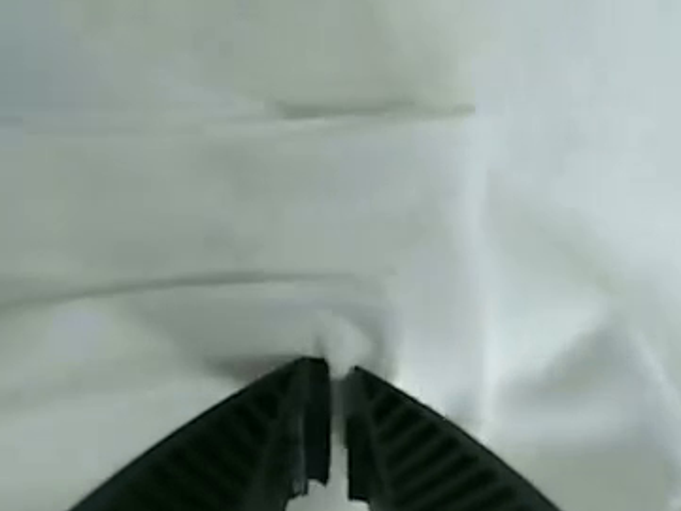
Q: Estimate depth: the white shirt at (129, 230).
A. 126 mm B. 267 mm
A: A
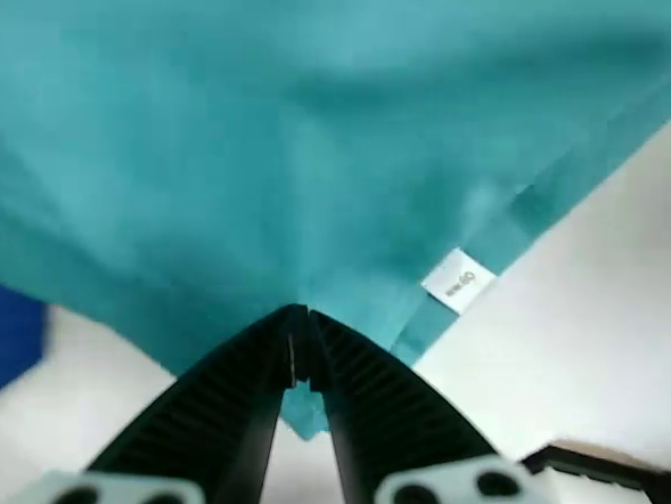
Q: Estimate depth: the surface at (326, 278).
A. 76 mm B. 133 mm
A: B
